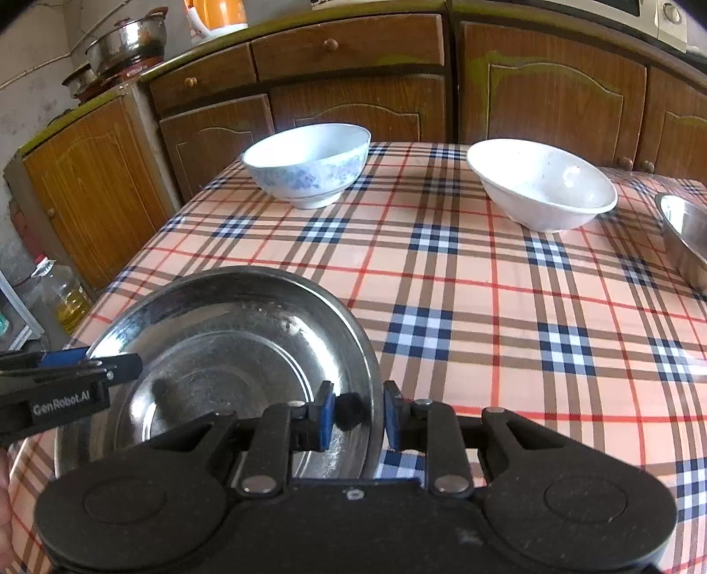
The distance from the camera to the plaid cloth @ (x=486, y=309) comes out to twenty-one centimetres.
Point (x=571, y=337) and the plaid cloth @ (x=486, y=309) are six centimetres apart.
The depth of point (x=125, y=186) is seventy-four centimetres.
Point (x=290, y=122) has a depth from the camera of sixty-two centimetres.
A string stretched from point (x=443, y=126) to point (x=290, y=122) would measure thirty-two centimetres.
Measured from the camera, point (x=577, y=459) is five centimetres away.
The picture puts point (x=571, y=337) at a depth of nineteen centimetres.
